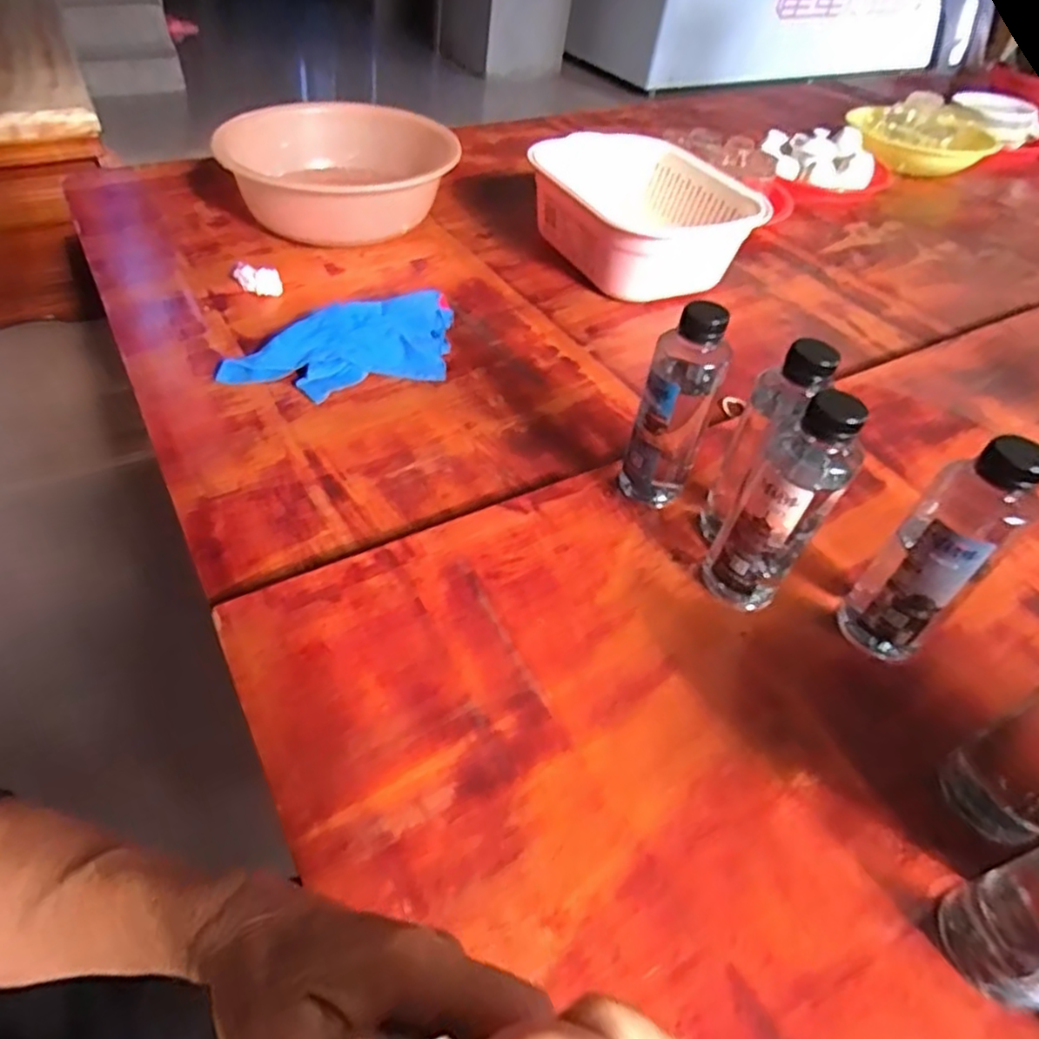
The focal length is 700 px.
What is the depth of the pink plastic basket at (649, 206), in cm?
91.9
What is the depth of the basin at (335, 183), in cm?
99.4
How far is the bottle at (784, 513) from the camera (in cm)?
47.3
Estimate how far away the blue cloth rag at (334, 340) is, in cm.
73.9
